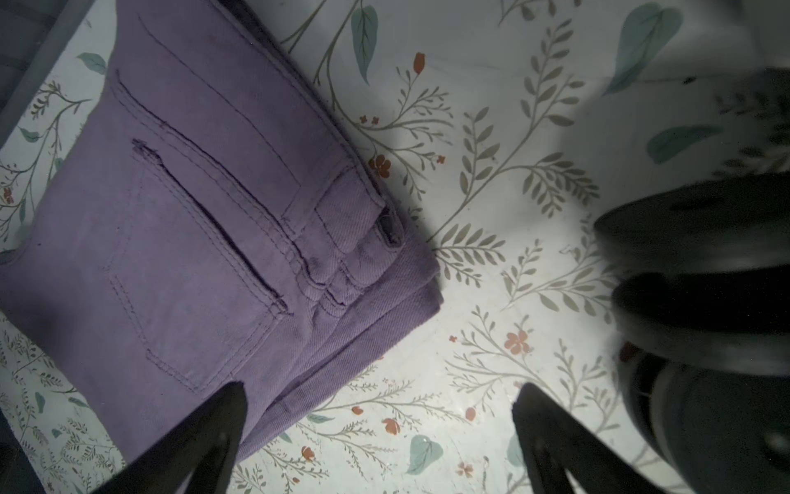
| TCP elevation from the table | 2.8 in |
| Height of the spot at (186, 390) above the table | 0.9 in |
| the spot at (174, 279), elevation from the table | 0.9 in |
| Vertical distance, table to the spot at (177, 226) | 0.9 in |
